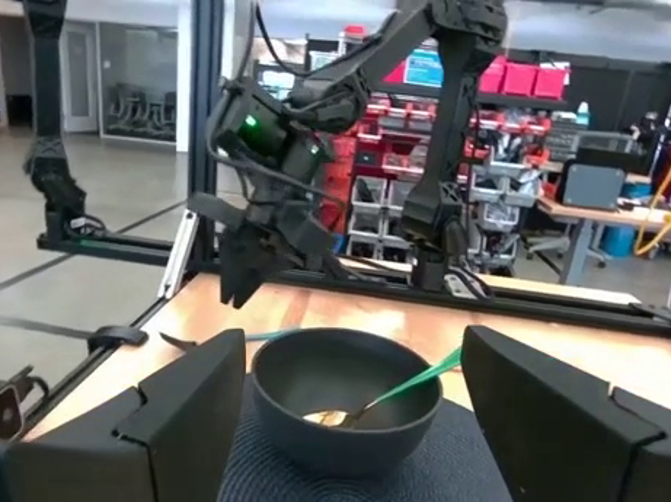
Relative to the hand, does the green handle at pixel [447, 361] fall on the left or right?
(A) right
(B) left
A

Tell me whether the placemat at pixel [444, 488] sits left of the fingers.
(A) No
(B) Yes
A

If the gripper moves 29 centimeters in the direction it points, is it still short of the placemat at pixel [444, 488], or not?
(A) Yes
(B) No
B

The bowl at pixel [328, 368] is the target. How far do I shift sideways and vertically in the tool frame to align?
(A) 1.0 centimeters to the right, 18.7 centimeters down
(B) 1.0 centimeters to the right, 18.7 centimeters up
A

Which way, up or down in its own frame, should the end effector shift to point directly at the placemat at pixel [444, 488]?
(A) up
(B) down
B

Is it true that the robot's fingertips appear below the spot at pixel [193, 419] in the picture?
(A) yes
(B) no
B

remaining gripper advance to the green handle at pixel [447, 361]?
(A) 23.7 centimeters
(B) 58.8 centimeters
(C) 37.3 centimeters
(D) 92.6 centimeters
A

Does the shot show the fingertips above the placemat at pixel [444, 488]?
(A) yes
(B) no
A

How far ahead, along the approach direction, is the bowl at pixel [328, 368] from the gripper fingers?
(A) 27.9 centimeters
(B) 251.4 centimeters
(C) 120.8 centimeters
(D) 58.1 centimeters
A

